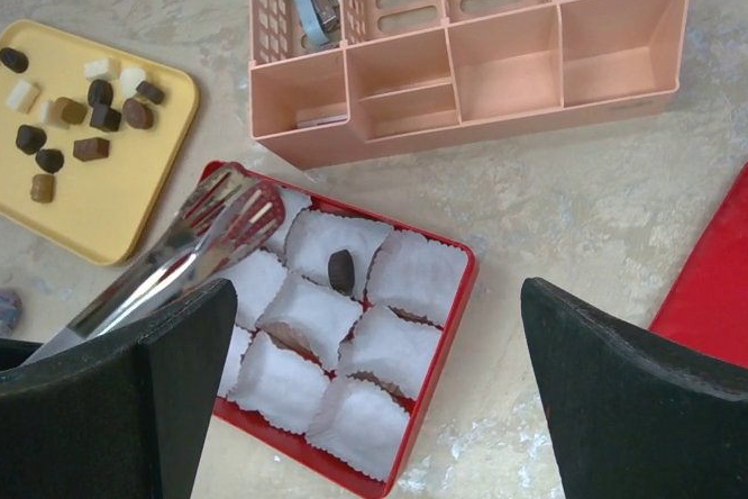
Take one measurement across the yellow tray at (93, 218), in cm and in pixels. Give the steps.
True size ~ 22.3 cm
Opposite edges: (27, 227), (108, 48)
Apparent size = sqrt((108 - 27)**2 + (227 - 48)**2) = 196 px
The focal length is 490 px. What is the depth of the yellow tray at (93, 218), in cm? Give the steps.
Distance from the camera = focal length * true size / apparent size = 490 * 22.3 / 196 = 55.8 cm
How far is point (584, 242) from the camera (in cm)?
39.7
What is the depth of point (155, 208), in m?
0.51
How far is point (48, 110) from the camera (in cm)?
53.0
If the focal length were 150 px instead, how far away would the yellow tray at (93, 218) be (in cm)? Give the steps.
Distance from the camera = focal length * true size / apparent size = 150 * 22.3 / 196 = 17.1 cm
